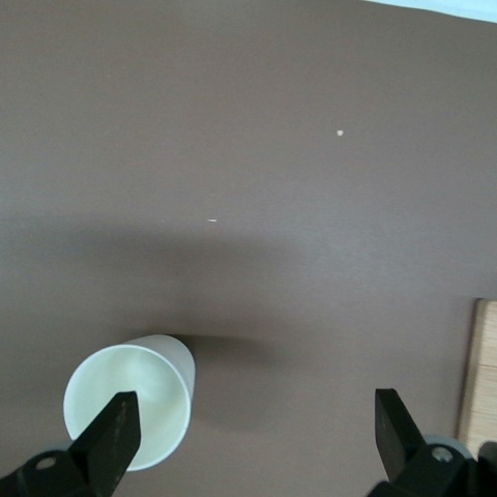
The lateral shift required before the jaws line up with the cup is 3.5 inches to the left.
